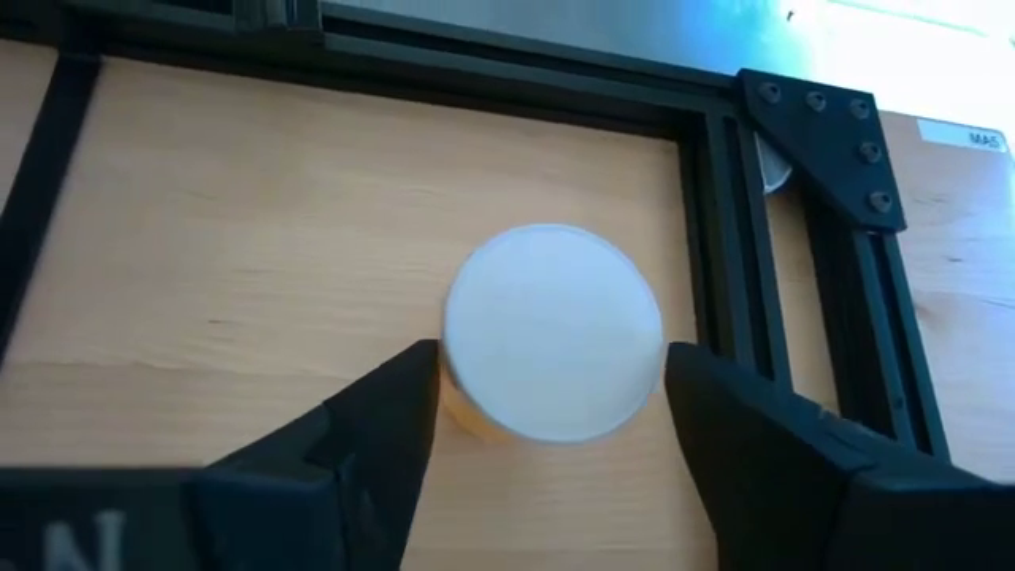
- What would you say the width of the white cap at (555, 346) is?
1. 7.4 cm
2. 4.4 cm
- 2.
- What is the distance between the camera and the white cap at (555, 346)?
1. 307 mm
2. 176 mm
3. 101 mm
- 3.
